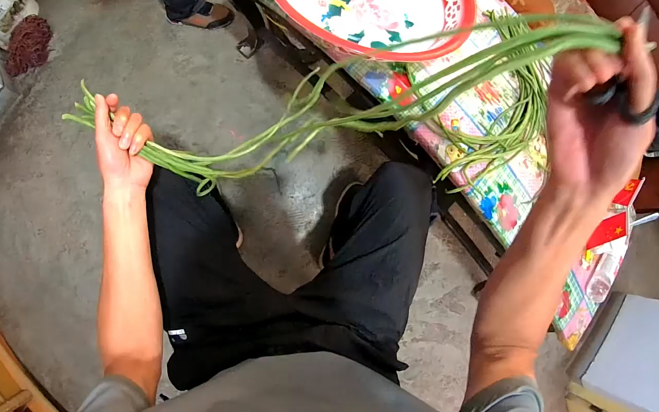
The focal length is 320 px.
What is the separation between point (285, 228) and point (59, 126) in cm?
93.9

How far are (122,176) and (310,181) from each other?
688 millimetres

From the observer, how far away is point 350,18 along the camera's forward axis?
0.49 meters

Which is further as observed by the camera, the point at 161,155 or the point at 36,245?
the point at 36,245

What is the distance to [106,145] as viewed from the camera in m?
0.33

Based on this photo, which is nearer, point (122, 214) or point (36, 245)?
point (122, 214)

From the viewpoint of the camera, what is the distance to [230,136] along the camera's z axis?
0.94 m

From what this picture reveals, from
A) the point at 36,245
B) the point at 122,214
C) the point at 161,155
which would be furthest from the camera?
the point at 36,245

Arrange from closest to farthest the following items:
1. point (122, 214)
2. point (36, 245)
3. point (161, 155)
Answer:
point (122, 214)
point (161, 155)
point (36, 245)

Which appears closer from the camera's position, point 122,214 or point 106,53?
point 122,214

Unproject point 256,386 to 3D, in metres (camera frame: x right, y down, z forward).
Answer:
(-0.077, 0.207, 0.314)

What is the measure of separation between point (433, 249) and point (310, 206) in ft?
1.44

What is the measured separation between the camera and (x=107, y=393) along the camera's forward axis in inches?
8.94

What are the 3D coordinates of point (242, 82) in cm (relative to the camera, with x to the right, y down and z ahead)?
(-27.8, -40.5, 96.0)

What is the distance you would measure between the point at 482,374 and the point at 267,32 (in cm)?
92.9

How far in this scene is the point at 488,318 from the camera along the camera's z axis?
31.3cm

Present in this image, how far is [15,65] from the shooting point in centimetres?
71.1

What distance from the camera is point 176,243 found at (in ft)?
1.47

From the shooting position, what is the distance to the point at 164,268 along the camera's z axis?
17.00 inches

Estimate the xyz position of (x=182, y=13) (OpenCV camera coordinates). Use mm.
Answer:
(-463, -628, 815)

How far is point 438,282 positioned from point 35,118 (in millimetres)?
1635

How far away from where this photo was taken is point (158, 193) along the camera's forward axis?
449 millimetres

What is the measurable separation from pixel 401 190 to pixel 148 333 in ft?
1.44
